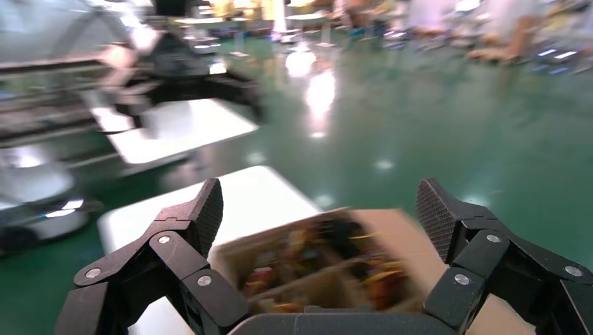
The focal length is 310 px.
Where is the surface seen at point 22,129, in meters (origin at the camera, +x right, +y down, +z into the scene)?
(-1.373, -0.206, 1.500)

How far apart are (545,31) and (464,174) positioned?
12.524 ft

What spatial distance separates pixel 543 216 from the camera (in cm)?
176.1

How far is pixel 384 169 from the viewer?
2.13 m

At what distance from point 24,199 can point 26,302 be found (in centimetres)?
41.6

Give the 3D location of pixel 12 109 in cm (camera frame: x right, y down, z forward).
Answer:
(-152.5, -32.9, 161.1)

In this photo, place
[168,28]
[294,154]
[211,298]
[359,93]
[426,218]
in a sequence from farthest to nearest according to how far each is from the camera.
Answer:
[359,93]
[294,154]
[168,28]
[426,218]
[211,298]

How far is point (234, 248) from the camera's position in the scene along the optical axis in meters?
0.48

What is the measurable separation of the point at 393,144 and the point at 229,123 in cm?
152.1

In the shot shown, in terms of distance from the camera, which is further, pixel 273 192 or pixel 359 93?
pixel 359 93

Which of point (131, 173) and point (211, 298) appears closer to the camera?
point (211, 298)

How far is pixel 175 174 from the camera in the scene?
1983 mm

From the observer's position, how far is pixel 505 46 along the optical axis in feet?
15.32

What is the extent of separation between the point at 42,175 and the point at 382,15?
5722 mm

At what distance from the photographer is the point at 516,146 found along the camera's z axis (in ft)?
8.18

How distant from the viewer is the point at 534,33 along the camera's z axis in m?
4.39

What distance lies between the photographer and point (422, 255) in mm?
508

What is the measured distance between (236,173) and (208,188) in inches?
37.60

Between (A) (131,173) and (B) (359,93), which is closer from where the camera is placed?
(A) (131,173)

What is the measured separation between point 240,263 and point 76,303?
0.44m

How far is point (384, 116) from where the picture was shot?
2927mm

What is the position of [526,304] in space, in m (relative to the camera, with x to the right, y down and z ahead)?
(0.072, 0.042, 0.095)

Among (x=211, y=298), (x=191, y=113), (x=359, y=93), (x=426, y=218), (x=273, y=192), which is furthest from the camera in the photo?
(x=359, y=93)
